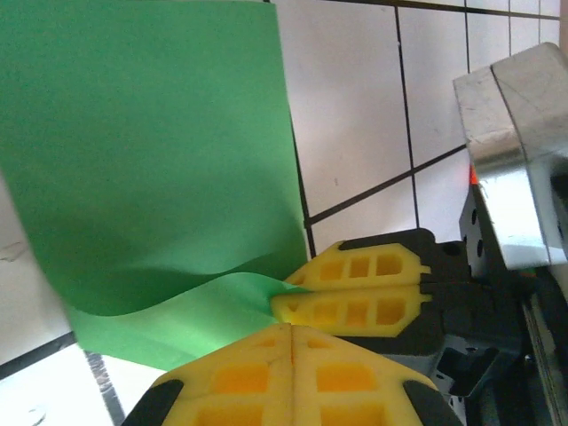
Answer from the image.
Comparing pixel x=357, y=169 and the paper at pixel x=151, y=160, the more distant object is pixel x=357, y=169.
Pixel x=103, y=19 has a depth from the camera of 103 millimetres.
When pixel x=381, y=320 and pixel x=331, y=144 are compared by camera distance, the farther is pixel x=331, y=144.
Between pixel x=217, y=194 and pixel x=344, y=344, the one closer to the camera is pixel x=344, y=344.
Pixel x=157, y=287 sits 121 millimetres from the camera.
The paper at pixel x=151, y=160 and pixel x=331, y=144 sit about 91 millimetres from each other.
